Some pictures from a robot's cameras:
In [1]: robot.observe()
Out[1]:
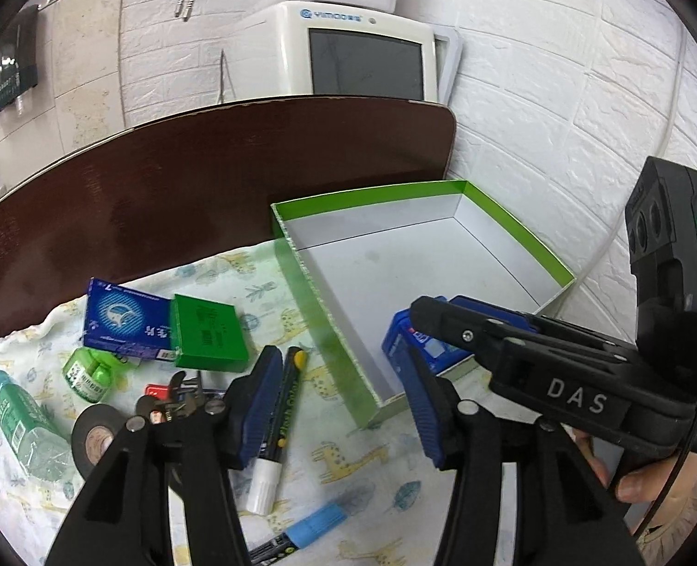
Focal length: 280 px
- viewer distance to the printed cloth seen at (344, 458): 175 millimeters
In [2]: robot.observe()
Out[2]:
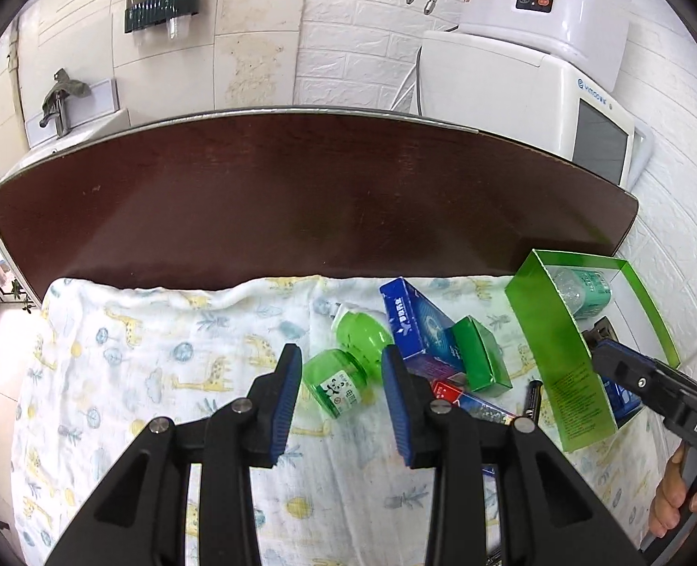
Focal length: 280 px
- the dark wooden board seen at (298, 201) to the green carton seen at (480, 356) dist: 172 millimeters
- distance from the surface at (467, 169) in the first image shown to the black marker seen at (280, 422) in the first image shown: 378 millimeters
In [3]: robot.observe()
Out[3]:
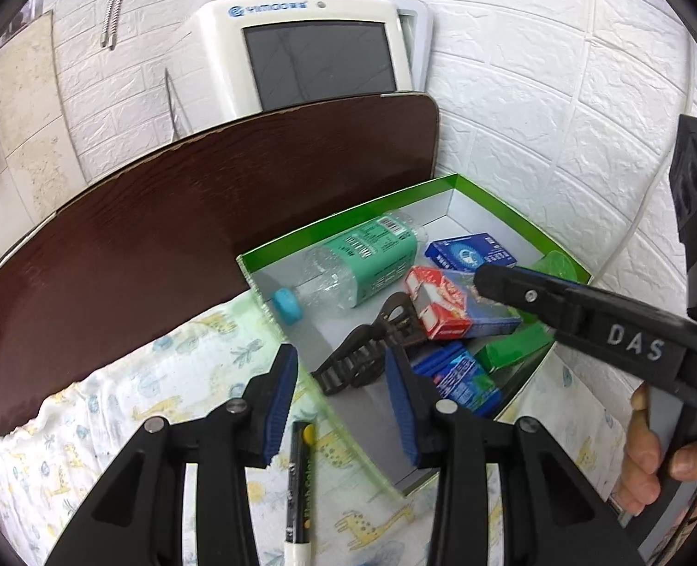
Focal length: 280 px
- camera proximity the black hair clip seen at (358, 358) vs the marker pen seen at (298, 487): the marker pen
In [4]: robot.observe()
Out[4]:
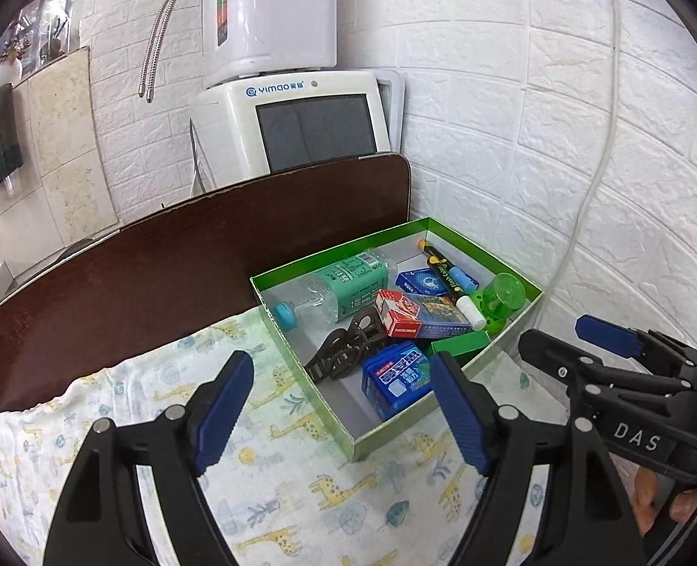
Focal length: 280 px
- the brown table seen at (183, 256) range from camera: 244 millimeters
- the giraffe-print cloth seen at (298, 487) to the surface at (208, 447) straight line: 179 millimeters
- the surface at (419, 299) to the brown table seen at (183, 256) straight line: 245 millimeters
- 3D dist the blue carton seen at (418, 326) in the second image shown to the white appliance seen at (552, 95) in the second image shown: 295 millimeters
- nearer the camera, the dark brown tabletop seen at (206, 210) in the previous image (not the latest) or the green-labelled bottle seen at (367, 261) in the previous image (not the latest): the dark brown tabletop
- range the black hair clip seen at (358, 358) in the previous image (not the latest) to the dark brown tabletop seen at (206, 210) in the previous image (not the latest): 155 millimeters
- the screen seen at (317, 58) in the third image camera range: 194 millimeters
